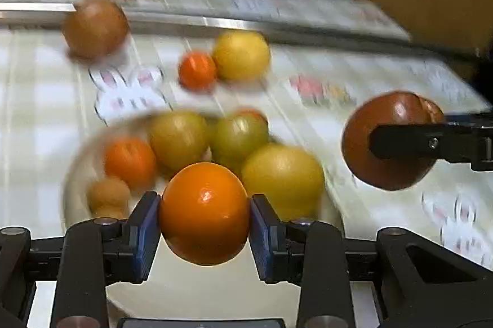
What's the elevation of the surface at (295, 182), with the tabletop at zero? 4.7 cm
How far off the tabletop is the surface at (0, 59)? 0.0 cm
